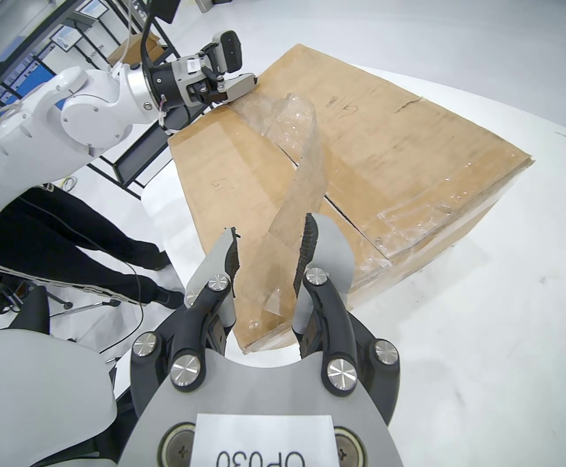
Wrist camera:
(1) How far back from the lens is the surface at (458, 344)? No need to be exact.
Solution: 22 cm
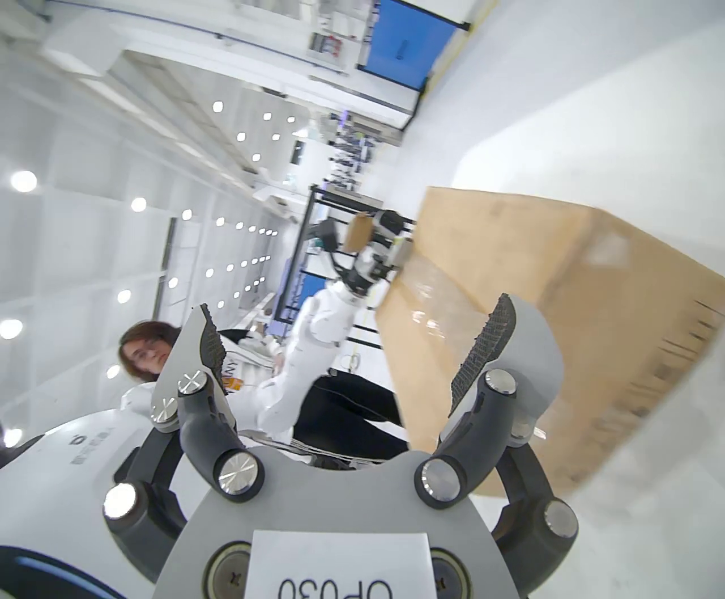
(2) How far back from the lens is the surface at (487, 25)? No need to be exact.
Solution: 224 cm
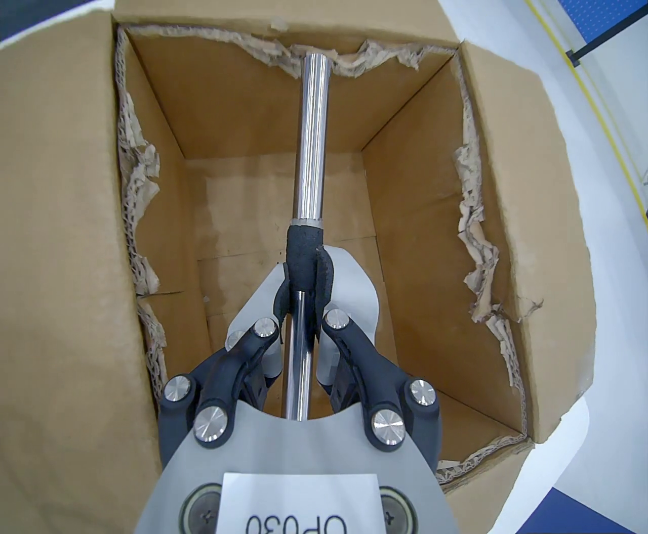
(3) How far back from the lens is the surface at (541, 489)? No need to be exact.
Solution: 37 cm
